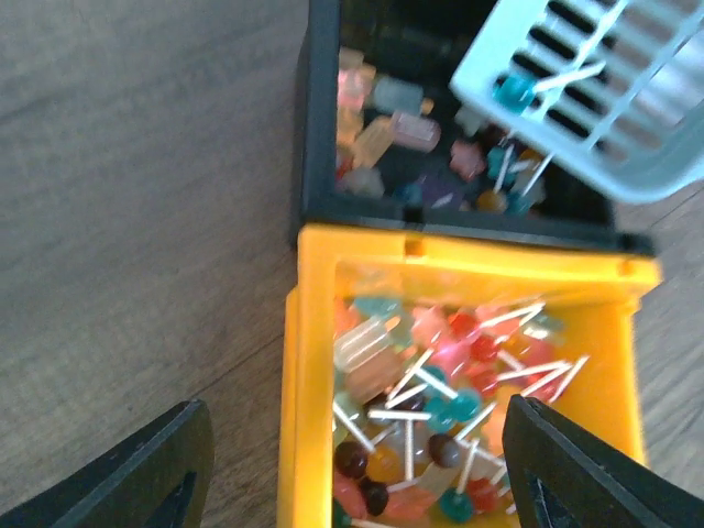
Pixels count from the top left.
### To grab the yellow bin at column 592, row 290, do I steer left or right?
My answer: right.

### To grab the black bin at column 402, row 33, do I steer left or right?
My answer: right.

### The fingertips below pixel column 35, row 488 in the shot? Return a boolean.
False.

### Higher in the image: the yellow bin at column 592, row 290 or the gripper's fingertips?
The yellow bin at column 592, row 290 is higher in the image.

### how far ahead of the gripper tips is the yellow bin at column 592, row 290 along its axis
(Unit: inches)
I'd say 3.3 inches.

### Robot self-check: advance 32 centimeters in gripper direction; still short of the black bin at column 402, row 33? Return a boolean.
False

